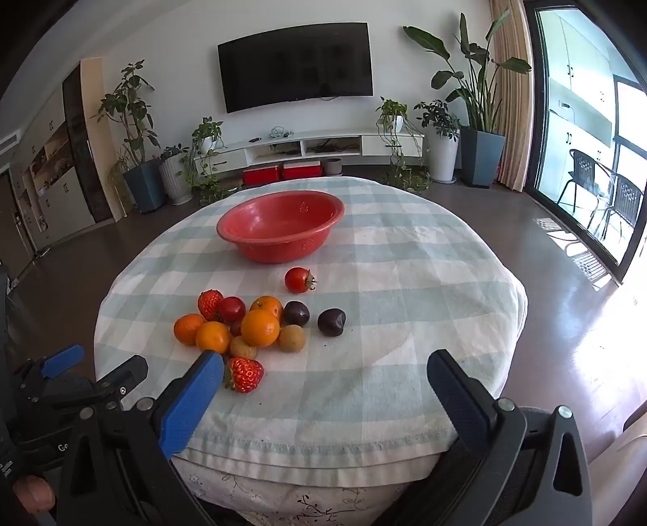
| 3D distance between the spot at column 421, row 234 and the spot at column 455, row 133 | 1.97 m. |
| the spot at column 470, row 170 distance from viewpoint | 1.90 m. |
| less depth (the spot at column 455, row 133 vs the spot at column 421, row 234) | The spot at column 421, row 234. |
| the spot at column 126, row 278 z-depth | 0.37 m. |
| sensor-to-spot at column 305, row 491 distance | 0.13 m. |
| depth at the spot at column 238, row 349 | 0.22 m. |
